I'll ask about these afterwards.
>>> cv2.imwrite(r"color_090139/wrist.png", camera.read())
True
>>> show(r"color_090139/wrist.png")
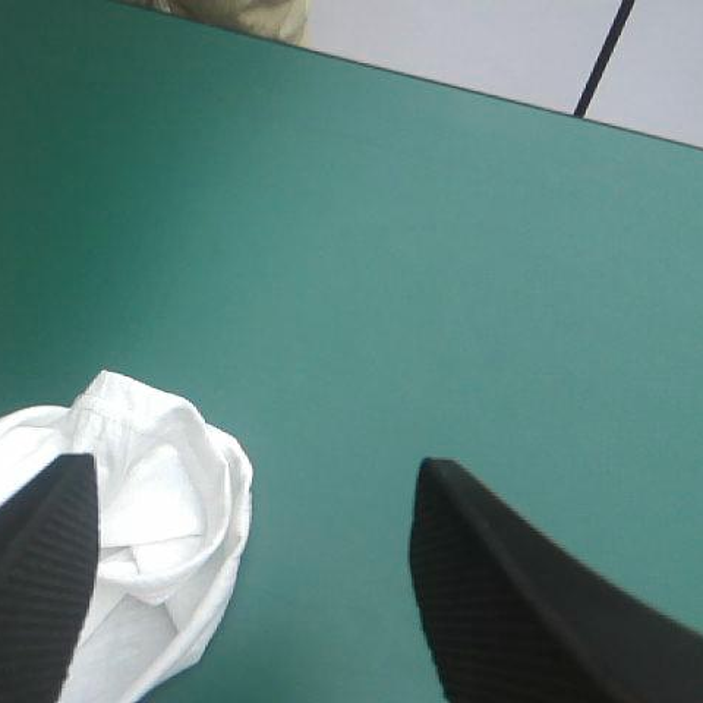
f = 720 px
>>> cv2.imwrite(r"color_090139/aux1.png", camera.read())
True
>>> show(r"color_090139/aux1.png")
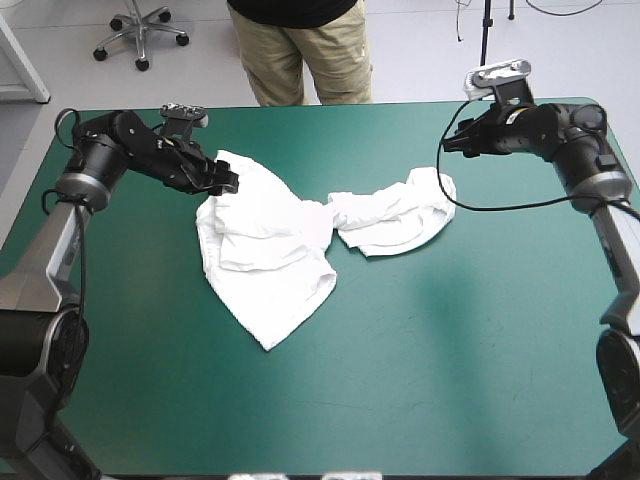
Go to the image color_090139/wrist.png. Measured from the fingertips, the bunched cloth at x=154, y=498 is 188 millimetres away.
